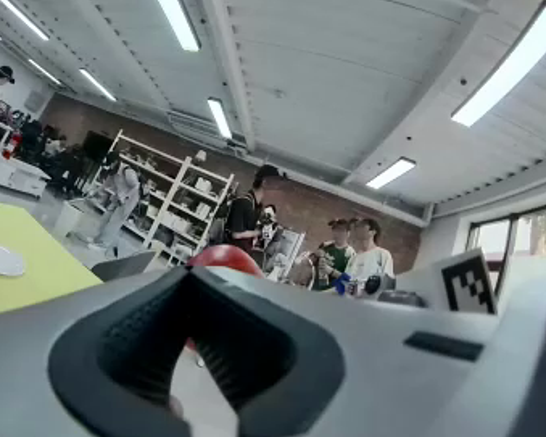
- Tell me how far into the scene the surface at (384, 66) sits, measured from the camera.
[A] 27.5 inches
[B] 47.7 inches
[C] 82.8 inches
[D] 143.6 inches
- C
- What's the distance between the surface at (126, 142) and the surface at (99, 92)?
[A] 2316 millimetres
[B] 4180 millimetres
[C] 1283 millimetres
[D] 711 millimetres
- C
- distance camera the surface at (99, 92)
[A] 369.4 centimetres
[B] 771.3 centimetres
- A
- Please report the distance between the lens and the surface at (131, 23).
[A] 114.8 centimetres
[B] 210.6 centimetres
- B
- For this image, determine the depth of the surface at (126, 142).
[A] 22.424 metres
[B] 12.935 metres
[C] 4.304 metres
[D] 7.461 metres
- C
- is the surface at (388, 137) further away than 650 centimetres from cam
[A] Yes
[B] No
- B
